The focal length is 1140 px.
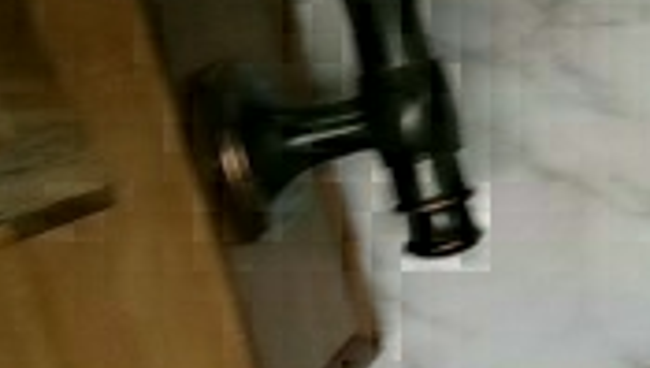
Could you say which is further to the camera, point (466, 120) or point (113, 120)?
point (466, 120)

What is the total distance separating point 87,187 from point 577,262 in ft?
0.606

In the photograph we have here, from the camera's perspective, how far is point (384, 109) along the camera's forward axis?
0.320 metres

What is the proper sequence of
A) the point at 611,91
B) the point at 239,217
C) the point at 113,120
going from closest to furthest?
the point at 113,120 < the point at 239,217 < the point at 611,91

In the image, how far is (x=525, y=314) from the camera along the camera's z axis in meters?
0.410

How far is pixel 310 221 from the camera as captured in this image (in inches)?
14.88

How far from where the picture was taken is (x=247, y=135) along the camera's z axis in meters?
0.324

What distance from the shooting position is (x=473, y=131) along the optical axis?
1.322ft

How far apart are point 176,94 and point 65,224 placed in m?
0.044

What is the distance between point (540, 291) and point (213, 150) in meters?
0.149

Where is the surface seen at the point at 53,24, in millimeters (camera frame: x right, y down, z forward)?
(-65, -39, 295)

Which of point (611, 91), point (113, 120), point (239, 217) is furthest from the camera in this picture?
point (611, 91)

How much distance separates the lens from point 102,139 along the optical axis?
0.298m

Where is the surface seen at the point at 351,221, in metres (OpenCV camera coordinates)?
(0.009, 0.013, 0.419)

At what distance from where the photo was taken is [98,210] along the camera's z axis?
0.294m

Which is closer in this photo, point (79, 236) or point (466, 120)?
point (79, 236)

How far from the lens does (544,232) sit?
15.85 inches

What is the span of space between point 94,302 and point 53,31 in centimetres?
7.0

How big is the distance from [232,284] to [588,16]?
0.530ft

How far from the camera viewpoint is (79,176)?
0.290 metres

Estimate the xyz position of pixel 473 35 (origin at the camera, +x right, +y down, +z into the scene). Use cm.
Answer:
(5.1, -5.2, 39.7)

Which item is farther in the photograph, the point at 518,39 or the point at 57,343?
the point at 518,39
